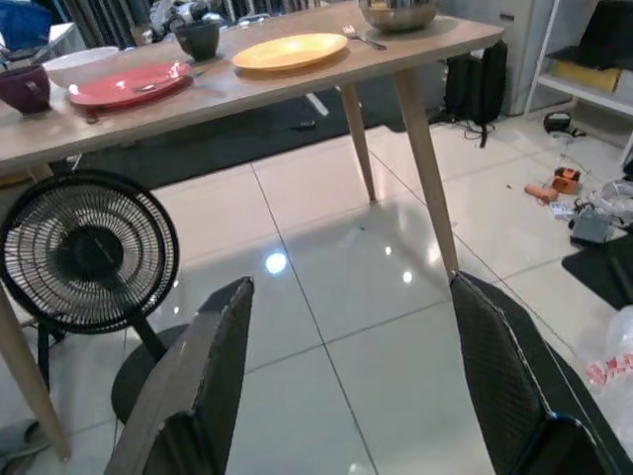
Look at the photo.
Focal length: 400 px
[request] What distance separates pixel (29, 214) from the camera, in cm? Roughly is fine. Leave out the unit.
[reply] 74
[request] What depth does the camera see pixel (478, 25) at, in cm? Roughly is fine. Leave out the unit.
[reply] 77
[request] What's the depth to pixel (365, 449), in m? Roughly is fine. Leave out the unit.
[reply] 0.88
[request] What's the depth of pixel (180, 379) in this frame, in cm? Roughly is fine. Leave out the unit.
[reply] 7
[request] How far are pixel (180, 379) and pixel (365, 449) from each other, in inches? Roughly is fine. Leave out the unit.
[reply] 37
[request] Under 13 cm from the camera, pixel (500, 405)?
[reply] yes
